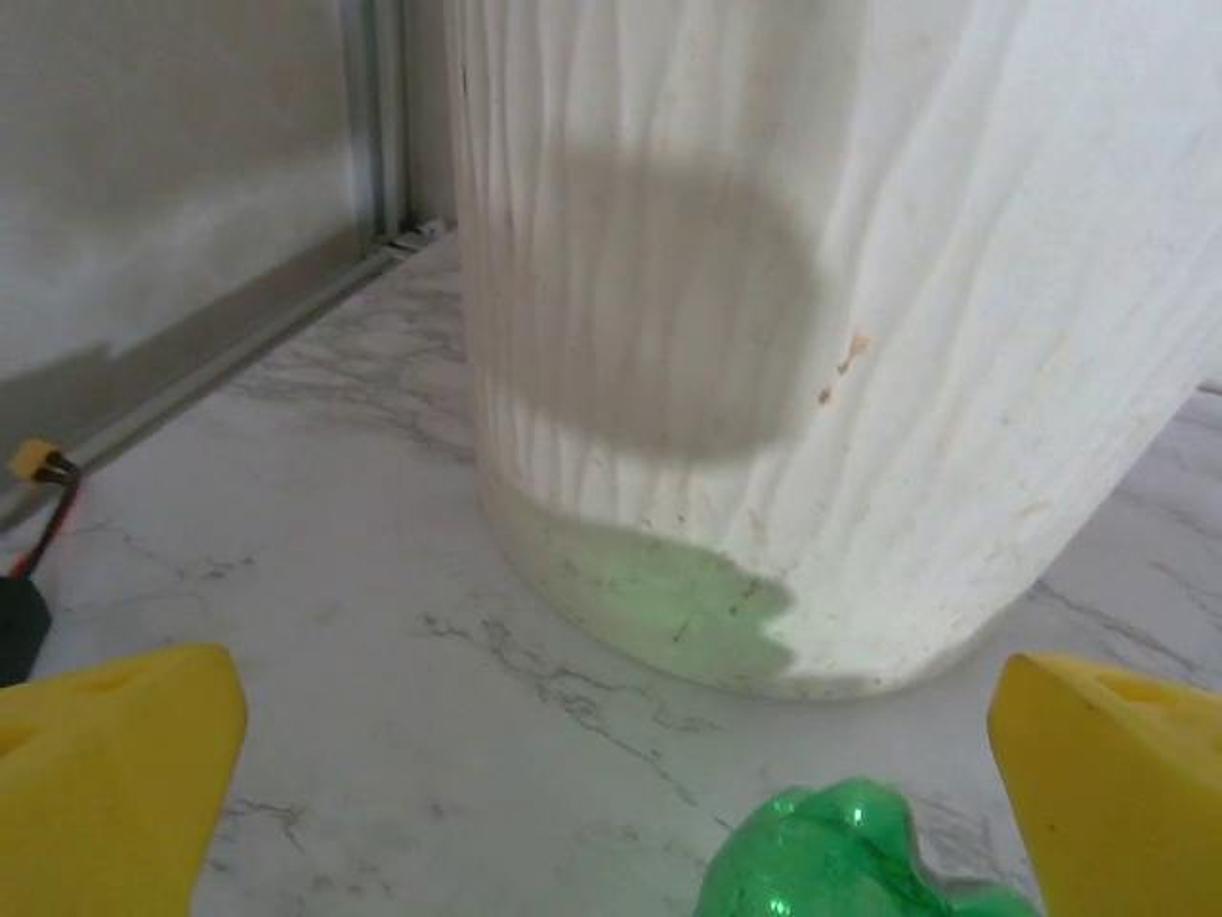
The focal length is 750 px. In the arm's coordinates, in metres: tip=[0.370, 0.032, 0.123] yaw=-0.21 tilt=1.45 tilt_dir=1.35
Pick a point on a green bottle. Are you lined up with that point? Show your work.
Green bottle: at (833, 851)
Spot straight below the gripper: below the image
Offset right in the image ~ 0.046 m
Offset up in the image ~ 0.006 m
Image right, in the arm's axes = (cos(yaw), sin(yaw)) = (cos(-0.21), sin(-0.21)) = (0.978, -0.208)
Image up, in the arm's axes = (-sin(yaw), cos(yaw)) = (0.208, 0.978)
Move = offset right * image right + offset up * image up = 0.046 * (0.978, -0.208) + 0.006 * (0.208, 0.978) = (0.046, -0.004) m
New position = tip + move = (0.370, 0.032) + (0.046, -0.004) = (0.416, 0.028) m
Distance to move = sqrt(0.046**2 + (-0.004)**2) = 0.046 m
Lined up (within 0.02 m)? 0.046 >= 0.02, so no
